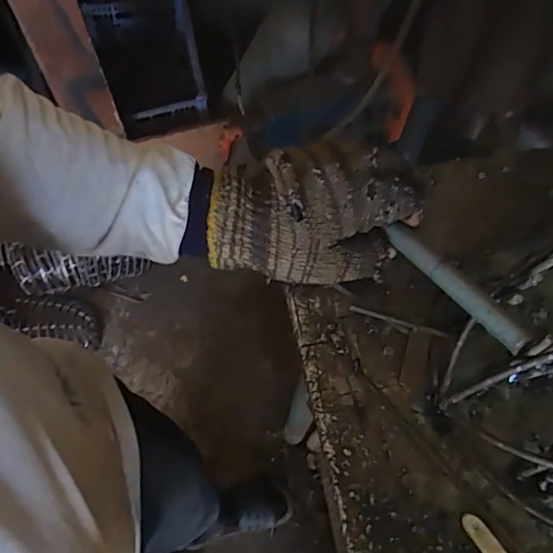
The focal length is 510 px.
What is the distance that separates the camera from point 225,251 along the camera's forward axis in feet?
1.216

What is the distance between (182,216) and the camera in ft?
1.173

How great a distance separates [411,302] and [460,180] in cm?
13.8

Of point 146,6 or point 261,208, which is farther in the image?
point 146,6

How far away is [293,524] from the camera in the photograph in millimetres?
1141

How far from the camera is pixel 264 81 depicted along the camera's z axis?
1.271 metres

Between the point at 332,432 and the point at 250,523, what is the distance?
878 millimetres

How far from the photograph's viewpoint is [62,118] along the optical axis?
0.345 m

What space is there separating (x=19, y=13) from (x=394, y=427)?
3.567 feet

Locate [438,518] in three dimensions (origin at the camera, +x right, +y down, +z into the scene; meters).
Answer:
(0.107, 0.159, 0.340)

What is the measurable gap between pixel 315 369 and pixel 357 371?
1.23 inches

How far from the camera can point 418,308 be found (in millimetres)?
419

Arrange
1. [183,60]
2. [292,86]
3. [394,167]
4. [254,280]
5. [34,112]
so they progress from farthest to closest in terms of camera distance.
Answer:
[183,60] > [254,280] > [292,86] > [394,167] > [34,112]

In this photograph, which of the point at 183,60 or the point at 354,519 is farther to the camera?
the point at 183,60

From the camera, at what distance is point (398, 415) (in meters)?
0.372

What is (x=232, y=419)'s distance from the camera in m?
1.251

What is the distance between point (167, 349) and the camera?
1.353 meters

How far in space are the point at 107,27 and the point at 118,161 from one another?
5.016ft

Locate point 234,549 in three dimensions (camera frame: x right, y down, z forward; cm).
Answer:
(-9.4, 60.9, 114.0)

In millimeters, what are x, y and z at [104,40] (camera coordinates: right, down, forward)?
(-554, -763, 1622)

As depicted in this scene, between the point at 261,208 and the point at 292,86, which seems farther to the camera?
the point at 292,86

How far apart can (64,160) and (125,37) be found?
1.533 meters

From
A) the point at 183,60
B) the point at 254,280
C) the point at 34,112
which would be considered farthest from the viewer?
the point at 183,60
